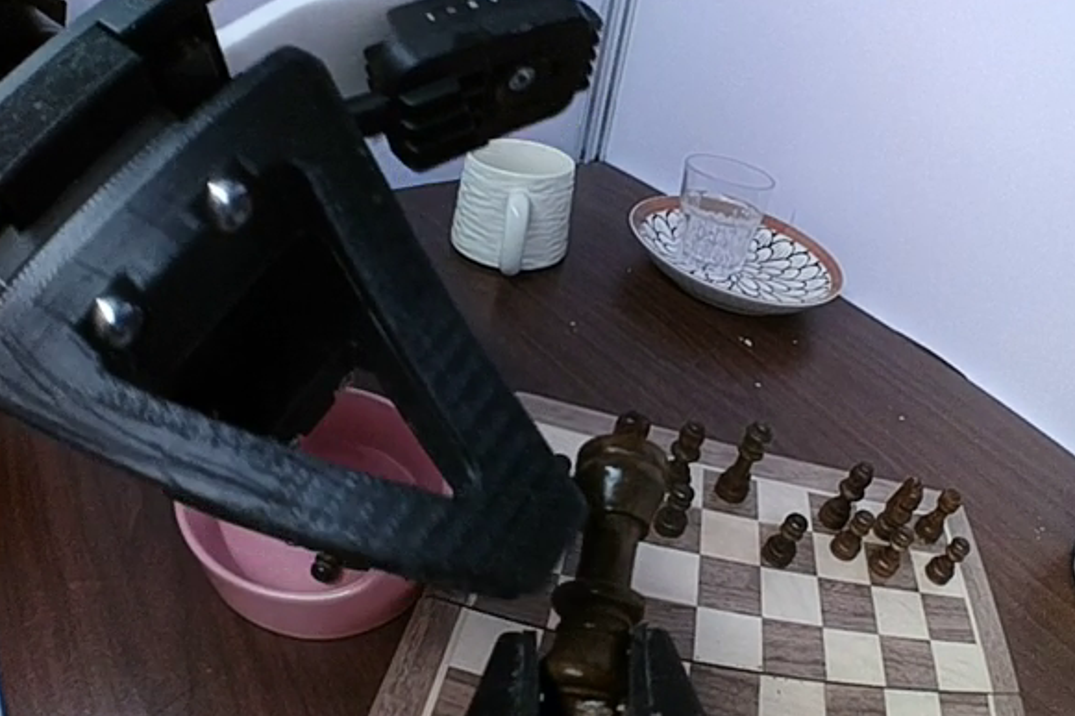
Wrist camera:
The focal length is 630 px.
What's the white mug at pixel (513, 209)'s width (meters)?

0.091 m

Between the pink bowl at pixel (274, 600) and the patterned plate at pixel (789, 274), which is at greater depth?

the patterned plate

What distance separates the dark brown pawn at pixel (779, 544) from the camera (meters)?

0.275 m

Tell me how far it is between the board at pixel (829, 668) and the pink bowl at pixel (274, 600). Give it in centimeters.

23.0 cm

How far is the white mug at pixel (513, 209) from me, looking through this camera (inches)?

17.9 in

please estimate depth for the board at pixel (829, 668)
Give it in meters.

0.228 m

